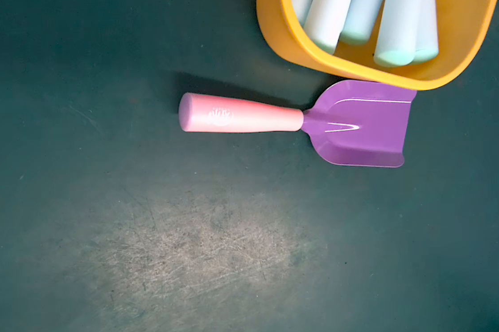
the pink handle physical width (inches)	0.9
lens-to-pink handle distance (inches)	9.6
